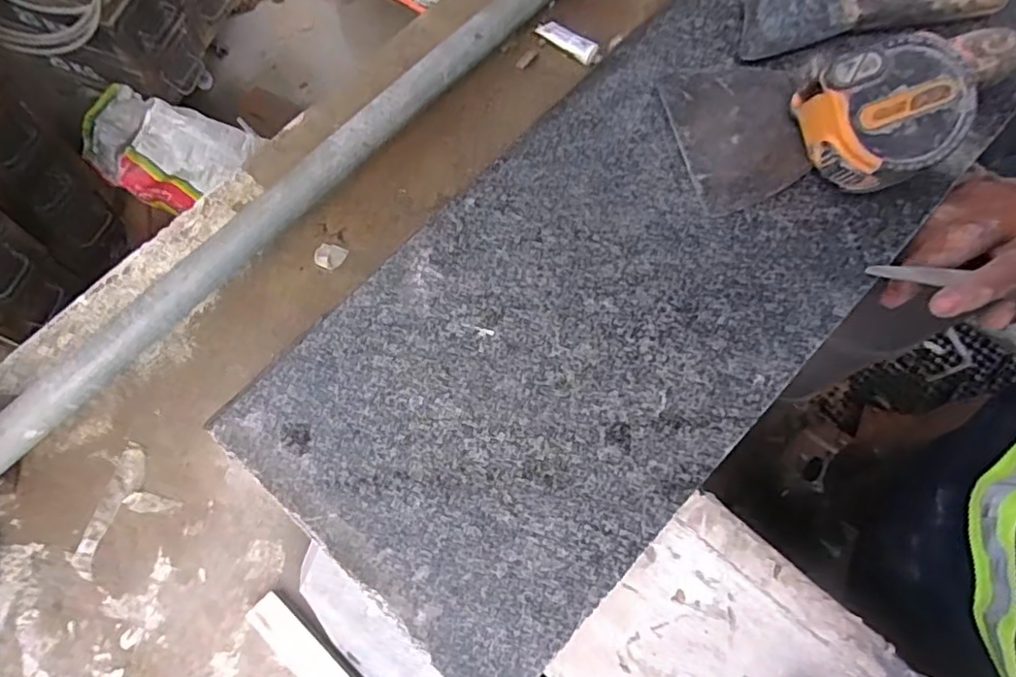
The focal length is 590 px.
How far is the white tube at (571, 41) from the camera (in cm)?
84.9
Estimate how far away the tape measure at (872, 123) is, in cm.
31.5
